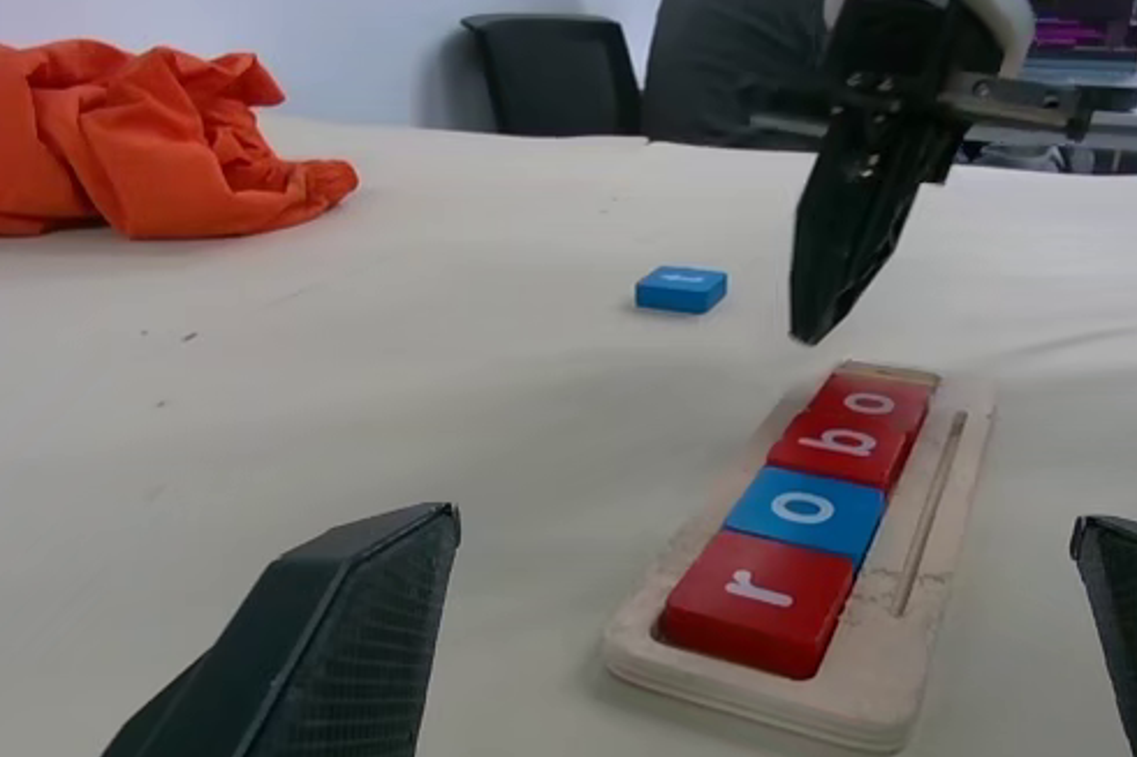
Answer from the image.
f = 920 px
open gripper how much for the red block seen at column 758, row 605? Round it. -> ~3 cm
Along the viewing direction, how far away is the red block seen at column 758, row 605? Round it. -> ~17 cm
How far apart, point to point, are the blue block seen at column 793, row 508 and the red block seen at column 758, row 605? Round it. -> ~4 cm
